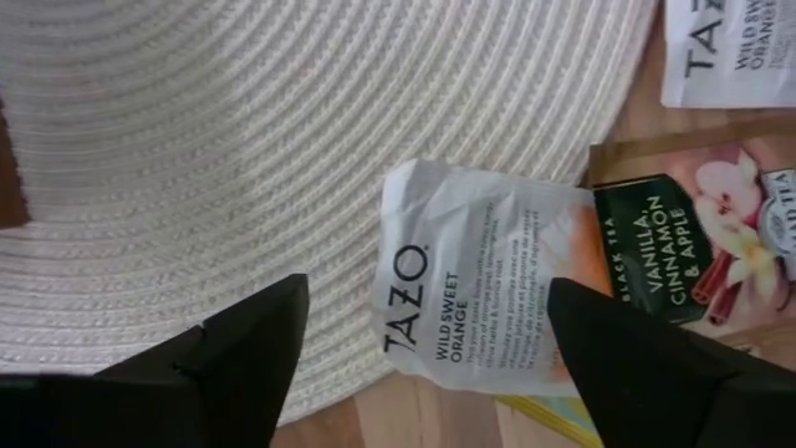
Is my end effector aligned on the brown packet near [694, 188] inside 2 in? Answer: No.
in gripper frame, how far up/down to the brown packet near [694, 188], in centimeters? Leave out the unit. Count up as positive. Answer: 2.5
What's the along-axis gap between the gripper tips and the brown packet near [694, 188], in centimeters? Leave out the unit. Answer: 2.4
